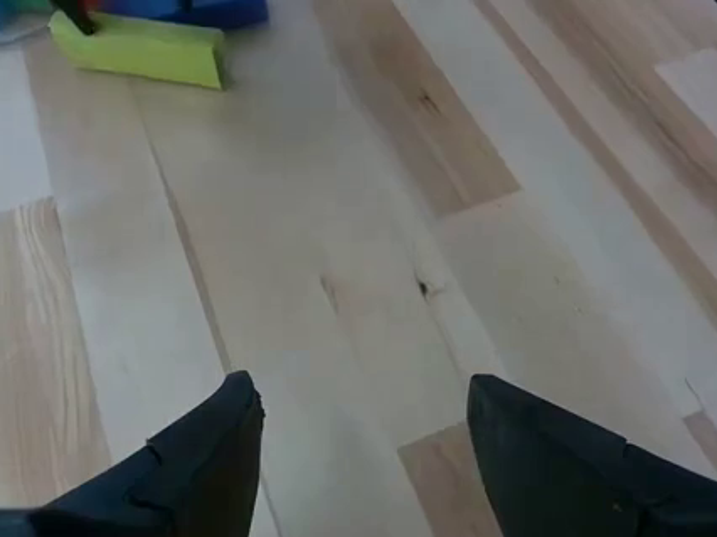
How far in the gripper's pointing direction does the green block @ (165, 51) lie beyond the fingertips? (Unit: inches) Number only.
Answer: 6.3
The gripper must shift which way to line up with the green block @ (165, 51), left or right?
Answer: left
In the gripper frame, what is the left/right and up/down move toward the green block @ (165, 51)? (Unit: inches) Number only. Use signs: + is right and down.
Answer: (-2.9, -3.1)
